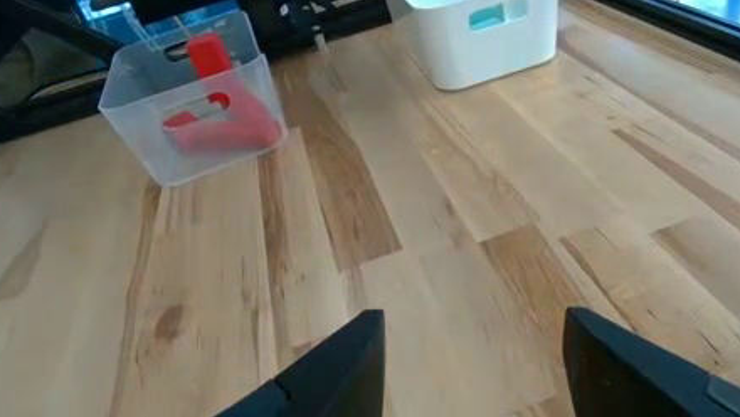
Next, the distance between the red blocks at (x=244, y=118) and the teal tray at (x=486, y=19).
a) 23.0 centimetres
b) 33.5 centimetres
c) 48.7 centimetres
=> a
Next, the distance between the spot at (x=446, y=375) and the spot at (x=266, y=41).
a) 29.7 centimetres
b) 56.9 centimetres
=> b
Next, the distance between the spot at (x=572, y=83) and the spot at (x=274, y=269).
a) 21.9 centimetres
b) 43.1 centimetres
c) 30.7 centimetres
d) 15.6 centimetres
=> c
Next, the distance between the spot at (x=342, y=41) and the spot at (x=285, y=128).
a) 177.7 centimetres
b) 24.3 centimetres
c) 47.2 centimetres
d) 91.6 centimetres
=> b
The spot at (x=110, y=271) — depth?
a) 21.3 centimetres
b) 83.5 centimetres
c) 42.1 centimetres
=> c
Estimate the camera's range to the spot at (x=572, y=83).
a) 47.6 centimetres
b) 83.7 centimetres
c) 27.1 centimetres
=> a
how about the spot at (x=342, y=41), is it farther than 50 centimetres from the camera
a) No
b) Yes
=> b
how far away is the spot at (x=266, y=41) from the camera in this shot
a) 72.2 centimetres
b) 124.5 centimetres
=> a
